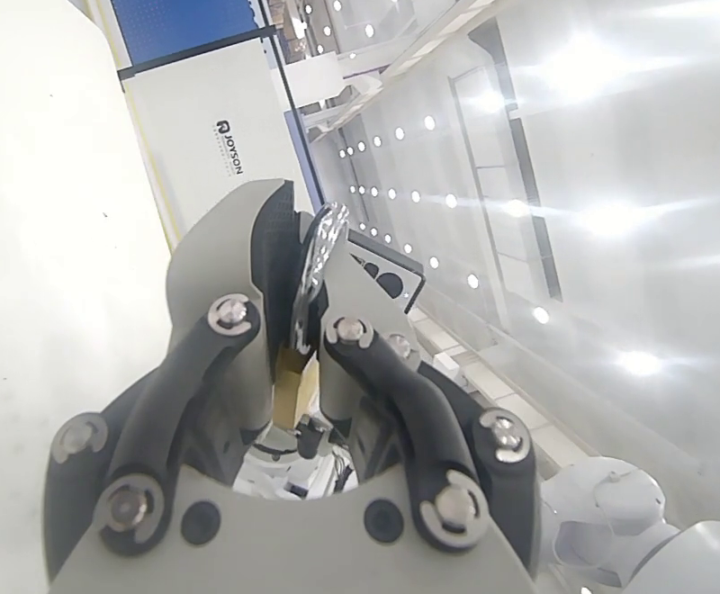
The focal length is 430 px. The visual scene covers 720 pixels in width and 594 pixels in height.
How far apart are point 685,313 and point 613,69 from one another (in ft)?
7.499

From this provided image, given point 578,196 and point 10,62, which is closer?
point 10,62

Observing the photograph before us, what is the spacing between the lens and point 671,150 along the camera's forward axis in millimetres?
3692

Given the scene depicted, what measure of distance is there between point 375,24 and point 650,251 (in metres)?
4.509

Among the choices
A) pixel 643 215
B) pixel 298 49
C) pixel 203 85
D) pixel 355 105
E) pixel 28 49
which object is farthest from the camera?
pixel 355 105

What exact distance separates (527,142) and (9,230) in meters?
5.334

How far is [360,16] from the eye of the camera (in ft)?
19.504

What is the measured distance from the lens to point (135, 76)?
8.924 feet

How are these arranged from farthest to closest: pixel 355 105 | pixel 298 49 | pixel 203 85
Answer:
pixel 355 105, pixel 298 49, pixel 203 85

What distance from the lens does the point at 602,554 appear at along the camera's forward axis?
1.886 feet

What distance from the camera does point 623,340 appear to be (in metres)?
4.824

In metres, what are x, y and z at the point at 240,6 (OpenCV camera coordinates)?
(-0.823, -2.037, 2.676)

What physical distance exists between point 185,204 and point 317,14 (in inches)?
185.42

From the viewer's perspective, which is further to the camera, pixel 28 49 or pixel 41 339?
pixel 28 49

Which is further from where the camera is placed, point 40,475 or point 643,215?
point 643,215

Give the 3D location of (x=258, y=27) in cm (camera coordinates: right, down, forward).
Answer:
(-70.2, -190.3, 273.8)

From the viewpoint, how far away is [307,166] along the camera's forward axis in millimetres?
3078

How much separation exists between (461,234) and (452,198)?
54.3 centimetres

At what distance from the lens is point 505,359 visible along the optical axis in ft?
21.449

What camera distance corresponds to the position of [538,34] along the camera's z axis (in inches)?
166.19

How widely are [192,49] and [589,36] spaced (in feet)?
11.717

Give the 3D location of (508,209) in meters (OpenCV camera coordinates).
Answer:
(1.851, -1.095, 5.488)

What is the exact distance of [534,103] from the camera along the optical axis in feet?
15.024
